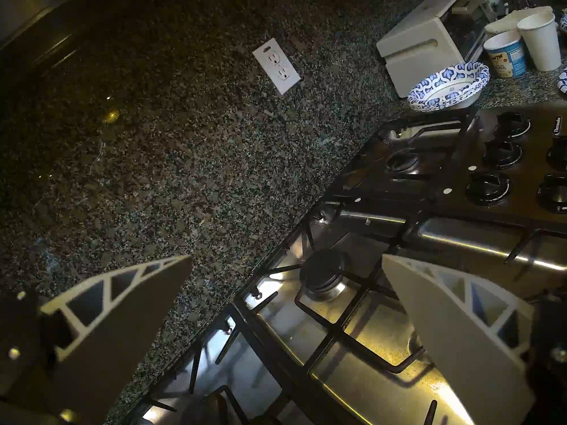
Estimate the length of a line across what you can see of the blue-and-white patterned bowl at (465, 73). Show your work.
Real size: about 18.1 cm
Opposite edges: (410, 105), (488, 69)
Size in the image = sqrt((488 - 410)^2 + (105 - 69)^2) = 86 px
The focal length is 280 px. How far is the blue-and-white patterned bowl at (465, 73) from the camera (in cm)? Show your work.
Distance from the camera = focal length * real size / size in the image = 280 * 18.1 / 86 = 58.9 cm
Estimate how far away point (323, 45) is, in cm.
68.1
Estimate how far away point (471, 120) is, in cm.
51.2
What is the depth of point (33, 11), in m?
0.328
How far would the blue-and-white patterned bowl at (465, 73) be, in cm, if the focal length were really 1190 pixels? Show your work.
Distance from the camera = focal length * real size / size in the image = 1190 * 18.1 / 86 = 250.5 cm
